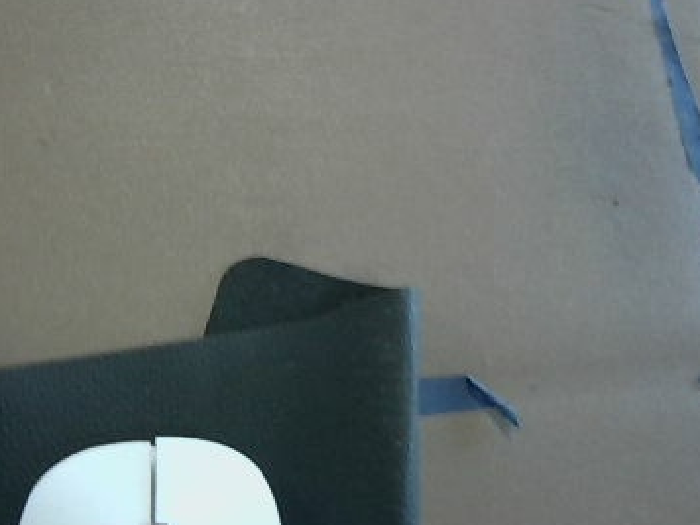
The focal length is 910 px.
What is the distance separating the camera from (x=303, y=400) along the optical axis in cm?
21.9

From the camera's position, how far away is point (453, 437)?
9.35 inches

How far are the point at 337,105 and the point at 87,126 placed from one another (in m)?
0.069

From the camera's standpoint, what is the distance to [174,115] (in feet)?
0.810

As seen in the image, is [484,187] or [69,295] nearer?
[69,295]

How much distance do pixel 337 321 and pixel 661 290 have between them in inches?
4.07

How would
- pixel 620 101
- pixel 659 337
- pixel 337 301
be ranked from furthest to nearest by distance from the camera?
pixel 620 101 > pixel 659 337 > pixel 337 301

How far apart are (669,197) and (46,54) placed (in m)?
0.185

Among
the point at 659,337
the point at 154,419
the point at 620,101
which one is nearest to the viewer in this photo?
the point at 154,419

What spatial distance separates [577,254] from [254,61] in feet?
0.351

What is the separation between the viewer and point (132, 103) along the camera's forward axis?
24.5 centimetres

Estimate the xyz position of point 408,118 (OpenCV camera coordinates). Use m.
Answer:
(0.017, -0.041, 0.265)

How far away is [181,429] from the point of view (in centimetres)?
21.5

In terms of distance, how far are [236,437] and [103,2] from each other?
125 mm

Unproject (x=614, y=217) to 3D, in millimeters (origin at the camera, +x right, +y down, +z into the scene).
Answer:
(78, -13, 272)

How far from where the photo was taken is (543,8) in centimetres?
29.1

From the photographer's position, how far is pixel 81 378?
21.5 centimetres

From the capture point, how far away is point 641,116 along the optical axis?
28.7 centimetres

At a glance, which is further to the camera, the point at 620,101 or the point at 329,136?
the point at 620,101

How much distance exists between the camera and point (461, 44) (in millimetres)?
278

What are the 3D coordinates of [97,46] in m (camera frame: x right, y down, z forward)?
(-0.068, -0.058, 0.248)

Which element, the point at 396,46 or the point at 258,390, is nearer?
the point at 258,390

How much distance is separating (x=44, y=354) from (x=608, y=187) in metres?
0.167
